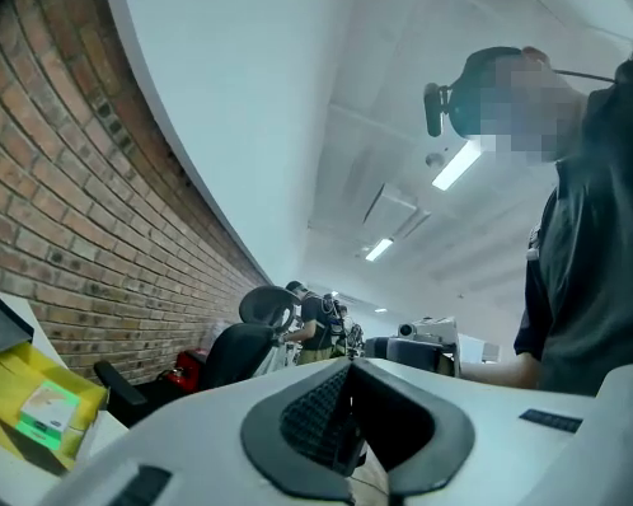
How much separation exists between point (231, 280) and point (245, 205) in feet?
2.70

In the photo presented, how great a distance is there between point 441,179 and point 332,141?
1.44 meters

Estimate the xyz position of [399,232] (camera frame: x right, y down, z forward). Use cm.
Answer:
(135.7, -36.0, 296.7)

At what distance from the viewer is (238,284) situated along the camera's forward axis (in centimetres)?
194.3

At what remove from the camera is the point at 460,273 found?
4069 mm

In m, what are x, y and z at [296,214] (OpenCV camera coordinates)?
(-0.286, -0.554, 2.759)

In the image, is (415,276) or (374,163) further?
(415,276)

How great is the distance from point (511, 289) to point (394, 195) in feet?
14.82

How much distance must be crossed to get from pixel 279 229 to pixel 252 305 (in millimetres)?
1654

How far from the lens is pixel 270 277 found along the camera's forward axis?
2.55m

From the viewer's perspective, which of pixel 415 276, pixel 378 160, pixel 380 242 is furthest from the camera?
pixel 415 276

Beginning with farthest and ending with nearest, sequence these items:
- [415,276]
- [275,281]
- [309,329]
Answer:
1. [415,276]
2. [275,281]
3. [309,329]

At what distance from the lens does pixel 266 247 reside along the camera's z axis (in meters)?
2.00

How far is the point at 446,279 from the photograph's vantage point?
4438 millimetres

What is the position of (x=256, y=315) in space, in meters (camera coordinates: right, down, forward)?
(-0.211, 0.213, 0.640)

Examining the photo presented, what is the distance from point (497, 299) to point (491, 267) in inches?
66.38

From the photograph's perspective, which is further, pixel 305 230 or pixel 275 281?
pixel 305 230

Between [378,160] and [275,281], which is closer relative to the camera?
[378,160]

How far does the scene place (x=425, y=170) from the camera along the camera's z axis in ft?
6.99

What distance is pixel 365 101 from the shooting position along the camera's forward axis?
169.7 cm

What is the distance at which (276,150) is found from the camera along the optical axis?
1326 millimetres

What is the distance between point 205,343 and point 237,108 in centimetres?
174.4

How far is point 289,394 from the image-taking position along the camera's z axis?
6.8cm
